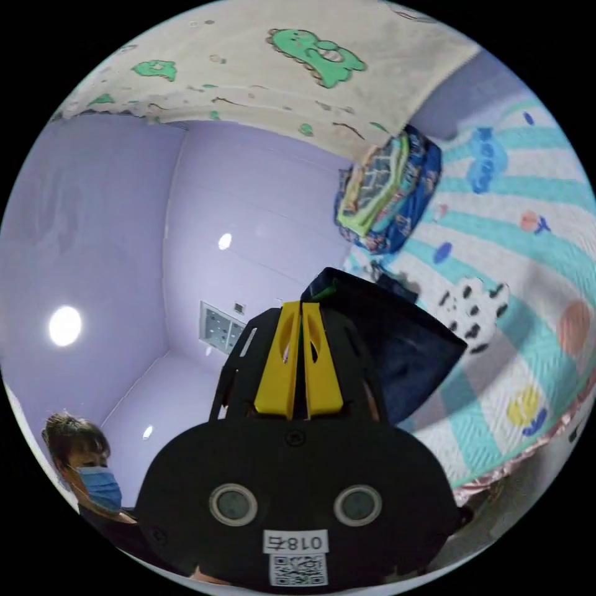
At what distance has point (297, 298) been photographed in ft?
6.50

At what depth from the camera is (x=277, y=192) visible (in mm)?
1470

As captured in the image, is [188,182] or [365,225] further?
[188,182]

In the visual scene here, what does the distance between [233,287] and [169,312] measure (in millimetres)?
1623

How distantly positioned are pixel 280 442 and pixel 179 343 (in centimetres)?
381.6

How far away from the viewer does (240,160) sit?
1.35 metres

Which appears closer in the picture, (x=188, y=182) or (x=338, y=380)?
(x=338, y=380)

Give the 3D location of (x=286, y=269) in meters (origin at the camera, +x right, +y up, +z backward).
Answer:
(-0.135, 0.349, -1.827)

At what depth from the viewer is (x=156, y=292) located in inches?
86.23

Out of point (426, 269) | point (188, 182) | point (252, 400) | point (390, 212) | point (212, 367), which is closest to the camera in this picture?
point (252, 400)

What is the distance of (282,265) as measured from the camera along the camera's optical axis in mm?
1810

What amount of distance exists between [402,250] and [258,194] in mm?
1469

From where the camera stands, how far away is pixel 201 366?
10.185 feet

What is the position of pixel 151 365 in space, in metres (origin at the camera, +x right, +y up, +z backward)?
(-2.935, -1.249, -2.588)

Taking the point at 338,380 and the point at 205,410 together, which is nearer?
the point at 338,380

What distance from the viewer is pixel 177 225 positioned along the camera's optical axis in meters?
1.78

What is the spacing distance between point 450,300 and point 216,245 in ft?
6.89

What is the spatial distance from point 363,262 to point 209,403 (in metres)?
3.26

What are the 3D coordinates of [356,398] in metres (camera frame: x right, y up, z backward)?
(0.022, -0.038, -0.060)

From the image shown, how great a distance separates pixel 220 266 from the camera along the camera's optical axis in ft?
6.38

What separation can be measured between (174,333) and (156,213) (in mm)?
2209

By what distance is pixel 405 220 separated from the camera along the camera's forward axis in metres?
0.57

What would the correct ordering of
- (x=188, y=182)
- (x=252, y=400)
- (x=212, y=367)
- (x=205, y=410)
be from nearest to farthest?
1. (x=252, y=400)
2. (x=188, y=182)
3. (x=205, y=410)
4. (x=212, y=367)
